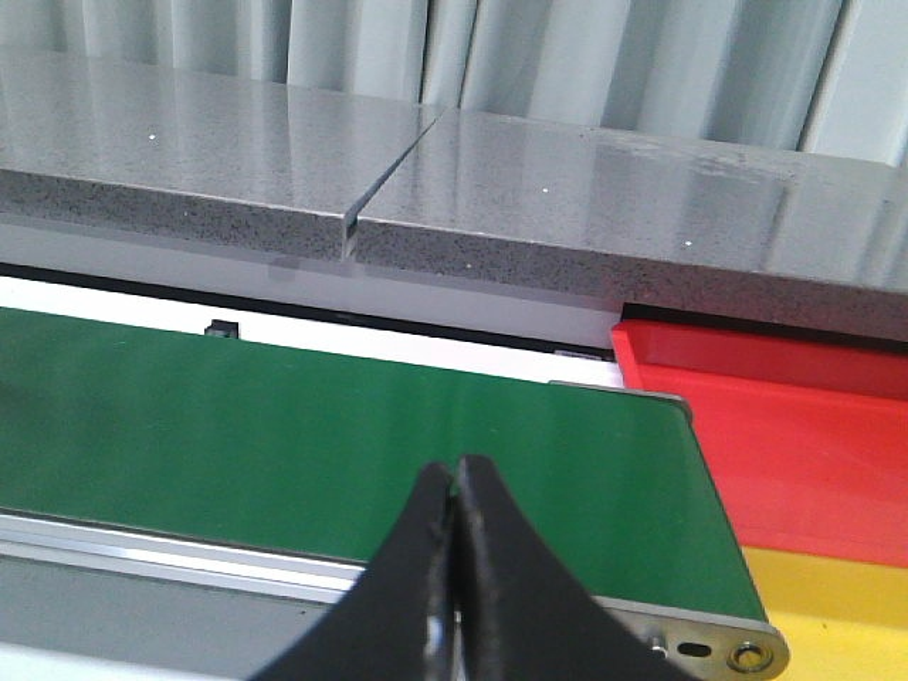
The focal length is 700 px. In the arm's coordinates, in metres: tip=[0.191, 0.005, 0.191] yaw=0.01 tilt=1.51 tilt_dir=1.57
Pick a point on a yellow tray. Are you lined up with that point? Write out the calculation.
Yellow tray: at (840, 610)
Where the gripper would land if lowered vertically: below the picture
Gap right in the picture ~ 0.202 m
Gap up in the picture ~ 0.165 m
Picture right, in the arm's axes = (cos(yaw), sin(yaw)) = (cos(0.01), sin(0.01)) = (1.000, 0.010)
Picture up, in the arm's axes = (-sin(yaw), cos(yaw)) = (-0.010, 1.000)
Move = gap right * picture right + gap up * picture up = 0.202 * (1.000, 0.010) + 0.165 * (-0.010, 1.000) = (0.200, 0.167) m
Goal = tip + move = (0.191, 0.005) + (0.200, 0.167) = (0.391, 0.172) m
Length of the move = sqrt(0.200**2 + 0.167**2) = 0.261 m
Lined up (within 0.02 m)? 0.261 >= 0.02, so no
